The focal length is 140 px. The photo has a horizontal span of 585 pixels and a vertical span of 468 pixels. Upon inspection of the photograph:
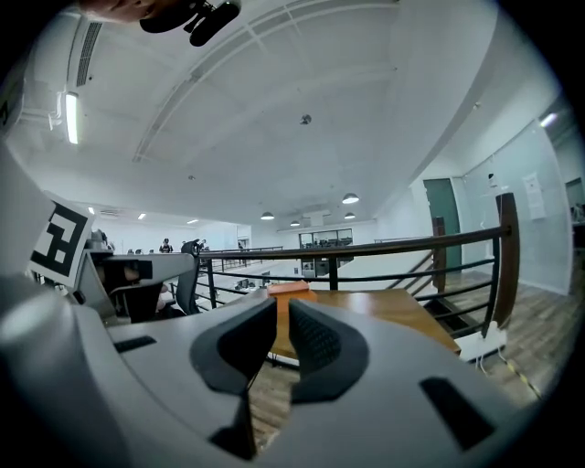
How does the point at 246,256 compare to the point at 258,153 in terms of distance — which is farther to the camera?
the point at 258,153

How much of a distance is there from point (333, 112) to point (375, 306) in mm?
3055

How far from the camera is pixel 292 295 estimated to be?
72.0 cm

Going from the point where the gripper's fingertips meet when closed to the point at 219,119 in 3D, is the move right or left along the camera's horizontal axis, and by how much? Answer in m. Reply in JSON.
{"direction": "left", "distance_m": 1.298}

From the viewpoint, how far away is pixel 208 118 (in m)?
1.89

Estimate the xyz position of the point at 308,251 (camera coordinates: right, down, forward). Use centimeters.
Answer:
(13.1, 13.1, 95.5)

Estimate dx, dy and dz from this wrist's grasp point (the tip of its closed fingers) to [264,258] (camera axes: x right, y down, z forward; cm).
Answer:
(-20.1, 15.4, 100.9)

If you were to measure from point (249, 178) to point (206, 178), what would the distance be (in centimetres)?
134.4

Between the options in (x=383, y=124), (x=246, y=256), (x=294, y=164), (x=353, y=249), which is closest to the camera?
(x=353, y=249)

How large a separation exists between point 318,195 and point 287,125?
3.28 metres

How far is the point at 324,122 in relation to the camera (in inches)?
90.83

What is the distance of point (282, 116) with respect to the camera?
84.28 inches

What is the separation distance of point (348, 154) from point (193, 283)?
413.1 cm

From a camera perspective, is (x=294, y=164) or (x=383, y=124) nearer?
(x=383, y=124)

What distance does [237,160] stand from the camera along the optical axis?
3.20 meters

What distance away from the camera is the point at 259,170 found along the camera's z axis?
373.6 centimetres

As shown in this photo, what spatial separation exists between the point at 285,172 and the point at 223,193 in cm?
232.5

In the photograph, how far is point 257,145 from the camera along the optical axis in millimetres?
2833

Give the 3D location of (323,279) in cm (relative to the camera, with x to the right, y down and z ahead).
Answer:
(23.5, 32.6, 93.3)

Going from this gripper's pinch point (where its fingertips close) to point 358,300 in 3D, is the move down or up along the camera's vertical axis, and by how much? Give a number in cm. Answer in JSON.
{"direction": "down", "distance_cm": 30.4}

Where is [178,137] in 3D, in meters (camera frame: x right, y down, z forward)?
(-2.319, -1.999, 2.067)

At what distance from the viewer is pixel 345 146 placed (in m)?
2.95

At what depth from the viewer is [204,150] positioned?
2636mm

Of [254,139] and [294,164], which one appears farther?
[294,164]

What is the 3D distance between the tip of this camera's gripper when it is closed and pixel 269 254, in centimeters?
99.7

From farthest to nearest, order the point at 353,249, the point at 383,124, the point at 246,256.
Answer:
the point at 383,124 > the point at 246,256 > the point at 353,249

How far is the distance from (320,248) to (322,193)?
4.71 meters
